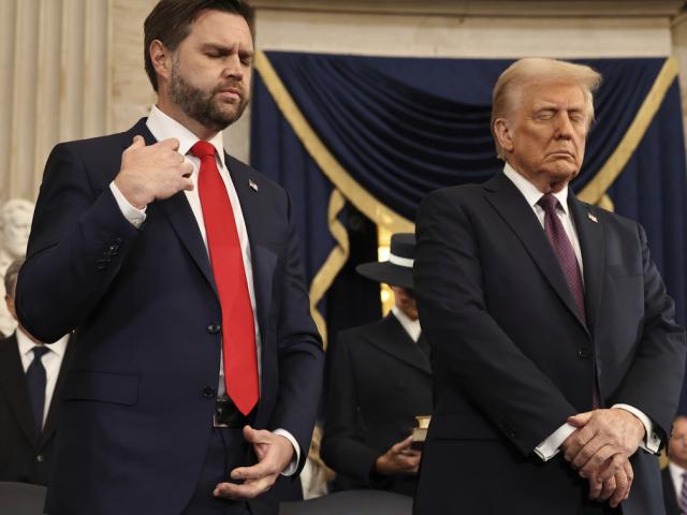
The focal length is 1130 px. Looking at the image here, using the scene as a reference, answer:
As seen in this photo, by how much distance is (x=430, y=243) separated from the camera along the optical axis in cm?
281

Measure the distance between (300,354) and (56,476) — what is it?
0.59 metres

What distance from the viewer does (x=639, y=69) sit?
6.91m

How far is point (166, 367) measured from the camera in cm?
220

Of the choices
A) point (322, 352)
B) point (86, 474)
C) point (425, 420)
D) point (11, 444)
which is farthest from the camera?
point (11, 444)

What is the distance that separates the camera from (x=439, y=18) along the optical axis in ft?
23.2

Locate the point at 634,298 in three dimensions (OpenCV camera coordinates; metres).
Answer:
(0.72, 0.10, 2.82)

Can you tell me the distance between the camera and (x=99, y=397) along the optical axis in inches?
85.1

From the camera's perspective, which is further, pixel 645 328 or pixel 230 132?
pixel 230 132

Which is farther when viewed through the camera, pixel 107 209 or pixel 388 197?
pixel 388 197

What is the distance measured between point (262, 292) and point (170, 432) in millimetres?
371

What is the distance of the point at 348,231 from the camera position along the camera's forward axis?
7.32 meters

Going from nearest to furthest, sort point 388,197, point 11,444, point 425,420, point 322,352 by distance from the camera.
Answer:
point 322,352, point 425,420, point 11,444, point 388,197

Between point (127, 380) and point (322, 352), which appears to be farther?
point (322, 352)

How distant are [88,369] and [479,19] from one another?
537cm

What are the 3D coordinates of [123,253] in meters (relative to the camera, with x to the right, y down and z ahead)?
(-0.41, -0.01, 2.13)

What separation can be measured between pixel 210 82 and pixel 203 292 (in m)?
0.49

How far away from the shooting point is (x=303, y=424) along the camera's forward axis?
2.36 m

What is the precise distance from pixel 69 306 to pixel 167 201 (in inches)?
13.3

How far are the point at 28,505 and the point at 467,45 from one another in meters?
5.15

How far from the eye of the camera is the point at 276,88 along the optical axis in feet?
21.8

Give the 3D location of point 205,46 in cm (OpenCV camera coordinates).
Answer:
(-30, -46, 249)

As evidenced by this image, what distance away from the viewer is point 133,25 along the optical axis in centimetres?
662
